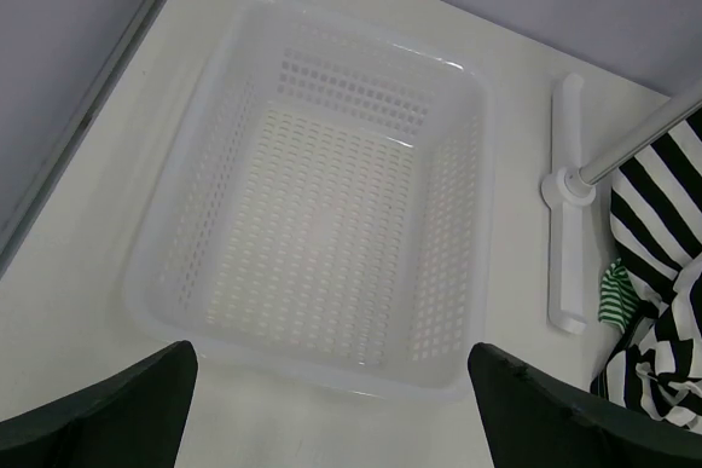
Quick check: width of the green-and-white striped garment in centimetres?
4.6 cm.

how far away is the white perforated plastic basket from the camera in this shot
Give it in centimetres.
47.1 cm.

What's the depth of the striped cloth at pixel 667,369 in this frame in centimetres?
44.9 cm.

